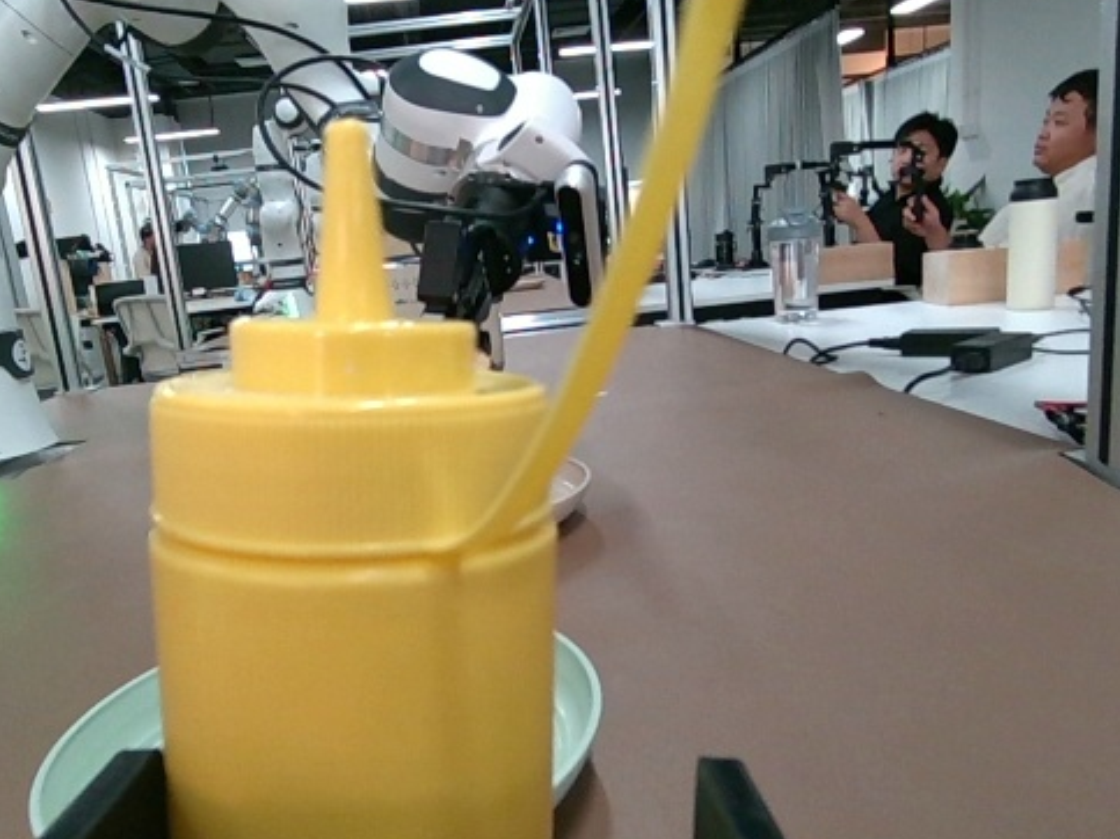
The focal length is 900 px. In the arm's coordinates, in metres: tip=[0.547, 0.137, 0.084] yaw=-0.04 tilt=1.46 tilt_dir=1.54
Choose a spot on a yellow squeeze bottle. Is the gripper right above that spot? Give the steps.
Yellow squeeze bottle: pixel (358, 654)
Spot straight below the gripper: below the picture
Offset right in the picture ~ -0.004 m
Offset up in the picture ~ -0.035 m (measured in the arm's xy plane; from this camera angle, the point appears above the landing spot)
Picture right, in the arm's axes = (cos(yaw), sin(yaw)) = (cos(-0.04), sin(-0.04)) = (0.999, -0.040)
Picture up, in the arm's axes = (-sin(yaw), cos(yaw)) = (0.040, 0.999)
Move = offset right * picture right + offset up * picture up = -0.004 * (0.999, -0.040) + (-0.035) * (0.040, 0.999) = (-0.005, -0.035) m
New position = tip + move = (0.547, 0.137) + (-0.005, -0.035) = (0.542, 0.102) m
Length of the move = sqrt((-0.005)**2 + (-0.035)**2) = 0.035 m
Lined up (within 0.02 m)? 0.035 >= 0.02, so no
